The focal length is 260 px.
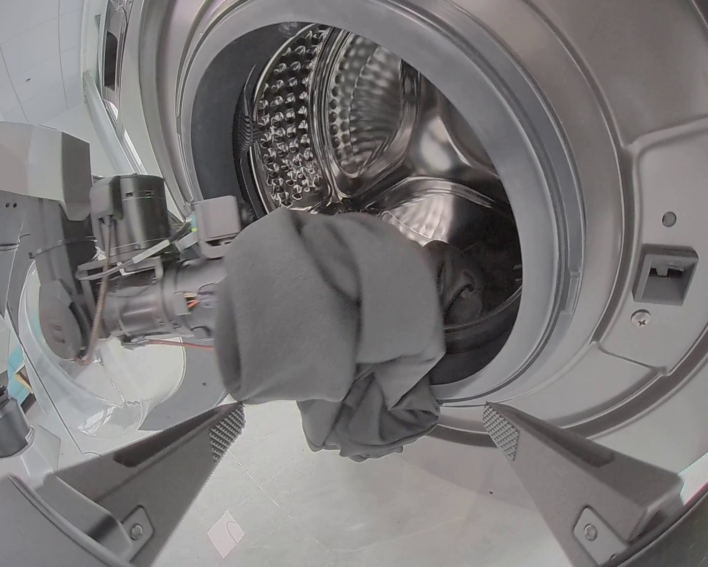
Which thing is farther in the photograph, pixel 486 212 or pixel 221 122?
pixel 486 212

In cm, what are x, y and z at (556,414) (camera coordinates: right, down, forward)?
(12.7, 8.4, 12.6)

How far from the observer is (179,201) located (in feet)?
0.920

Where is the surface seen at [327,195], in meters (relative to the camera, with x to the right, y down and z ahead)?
(-0.056, -0.189, 0.537)

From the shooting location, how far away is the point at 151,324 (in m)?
0.153

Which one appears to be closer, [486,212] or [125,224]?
[125,224]

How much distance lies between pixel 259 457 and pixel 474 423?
58.1 cm

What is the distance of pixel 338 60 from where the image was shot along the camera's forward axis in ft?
1.150

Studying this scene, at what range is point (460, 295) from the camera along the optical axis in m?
0.305

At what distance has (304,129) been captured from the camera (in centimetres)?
44.0

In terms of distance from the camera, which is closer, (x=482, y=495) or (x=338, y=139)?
(x=482, y=495)

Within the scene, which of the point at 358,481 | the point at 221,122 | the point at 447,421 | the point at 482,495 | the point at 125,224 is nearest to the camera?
the point at 125,224

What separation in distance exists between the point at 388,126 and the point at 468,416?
1.323 feet

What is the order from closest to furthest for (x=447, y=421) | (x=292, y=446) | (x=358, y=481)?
(x=447, y=421) → (x=358, y=481) → (x=292, y=446)

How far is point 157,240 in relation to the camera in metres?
0.149

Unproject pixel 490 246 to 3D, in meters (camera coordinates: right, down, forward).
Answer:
(0.189, -0.050, 0.329)

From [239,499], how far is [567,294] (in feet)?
2.364

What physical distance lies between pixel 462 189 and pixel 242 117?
1.011 ft

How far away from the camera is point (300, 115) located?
1.366 feet

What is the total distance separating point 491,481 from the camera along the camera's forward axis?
265 millimetres

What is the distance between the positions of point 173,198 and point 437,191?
38.2cm

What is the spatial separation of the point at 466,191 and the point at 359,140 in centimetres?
21.5

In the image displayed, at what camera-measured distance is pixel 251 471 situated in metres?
0.522
